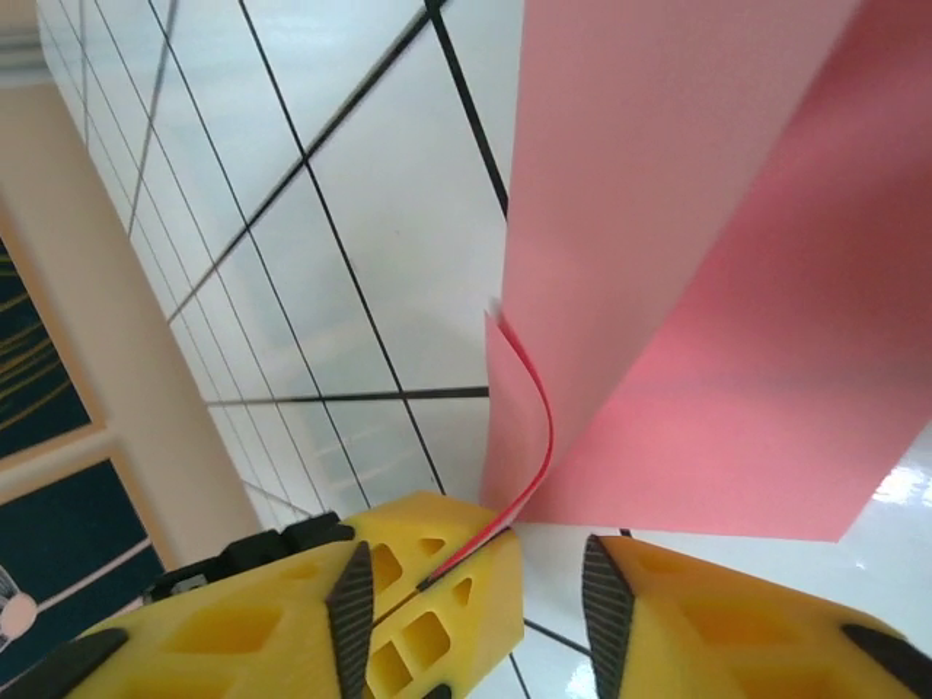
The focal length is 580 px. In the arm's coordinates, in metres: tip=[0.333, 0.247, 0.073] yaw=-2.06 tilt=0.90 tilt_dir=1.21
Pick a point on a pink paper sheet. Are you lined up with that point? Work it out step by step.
Pink paper sheet: pixel (778, 393)
Going straight down, the gripper lands at: (694, 415)
Error right in the picture ≈ 0.015 m
Error up in the picture ≈ 0.014 m
Picture right, in the arm's axes = (cos(yaw), sin(yaw)) = (cos(-2.06), sin(-2.06)) = (-0.470, -0.883)
Picture up, in the arm's axes = (-sin(yaw), cos(yaw)) = (0.883, -0.470)
Move = error right × picture right + error up × picture up = 0.015 × (-0.470, -0.883) + 0.014 × (0.883, -0.470) = (0.005, -0.020) m
Goal = tip + move = (0.333, 0.247) + (0.005, -0.020) = (0.338, 0.227) m
Distance to move = √(0.005² + (-0.020)²) = 0.021 m
Lined up (within 0.02 m)? 0.021 ≥ 0.02, so no
